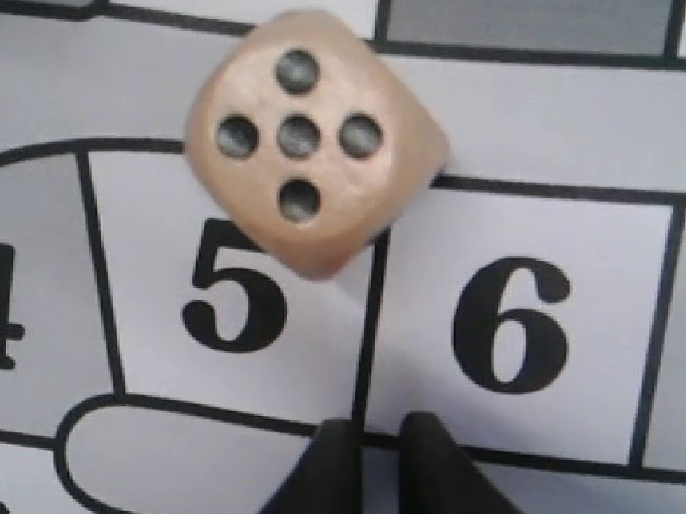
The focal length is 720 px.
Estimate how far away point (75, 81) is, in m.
0.127
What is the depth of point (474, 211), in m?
0.121
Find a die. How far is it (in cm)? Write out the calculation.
Location: (311, 144)
Endpoints: (226, 58), (390, 223)
Span in the image = sqrt((390 - 226)**2 + (223 - 58)**2) = 233 px
True span ~ 3.0 cm
Depth = focal length * true span / span in the image = 720 * 3.0 / 233 = 9.3 cm
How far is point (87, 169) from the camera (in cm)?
12.8
